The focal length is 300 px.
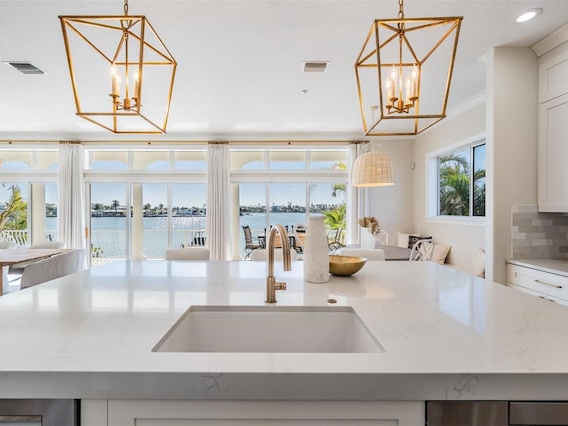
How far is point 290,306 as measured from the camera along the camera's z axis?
41.9 inches

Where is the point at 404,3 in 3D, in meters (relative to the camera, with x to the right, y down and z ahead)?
(0.83, -1.45, 2.07)

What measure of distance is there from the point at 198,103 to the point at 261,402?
3991 millimetres

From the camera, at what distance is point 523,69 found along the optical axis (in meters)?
2.55

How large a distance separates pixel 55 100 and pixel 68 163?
6.28ft

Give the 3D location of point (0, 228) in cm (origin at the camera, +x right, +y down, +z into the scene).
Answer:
(-346, 19, 354)

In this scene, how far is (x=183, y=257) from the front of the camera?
2.55m

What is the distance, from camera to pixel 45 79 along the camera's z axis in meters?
3.22

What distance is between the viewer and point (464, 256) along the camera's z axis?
14.1 ft

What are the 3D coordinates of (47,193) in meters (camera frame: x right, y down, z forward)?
(-4.65, -0.38, 5.71)

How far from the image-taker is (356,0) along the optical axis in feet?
6.59

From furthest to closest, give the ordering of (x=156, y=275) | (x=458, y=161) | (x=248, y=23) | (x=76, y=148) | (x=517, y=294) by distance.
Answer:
(x=76, y=148)
(x=458, y=161)
(x=248, y=23)
(x=156, y=275)
(x=517, y=294)

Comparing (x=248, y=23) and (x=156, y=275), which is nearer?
(x=156, y=275)

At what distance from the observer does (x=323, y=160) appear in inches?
235

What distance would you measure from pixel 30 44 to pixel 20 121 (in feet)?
10.2

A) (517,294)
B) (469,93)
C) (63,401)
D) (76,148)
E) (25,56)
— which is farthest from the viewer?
(76,148)

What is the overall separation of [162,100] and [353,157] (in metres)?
3.40

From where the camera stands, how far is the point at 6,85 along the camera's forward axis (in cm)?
337

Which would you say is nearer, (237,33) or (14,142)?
(237,33)

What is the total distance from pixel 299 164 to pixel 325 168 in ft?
1.72

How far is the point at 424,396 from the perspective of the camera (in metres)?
0.63

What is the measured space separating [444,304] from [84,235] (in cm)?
615

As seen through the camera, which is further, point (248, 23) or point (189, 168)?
point (189, 168)
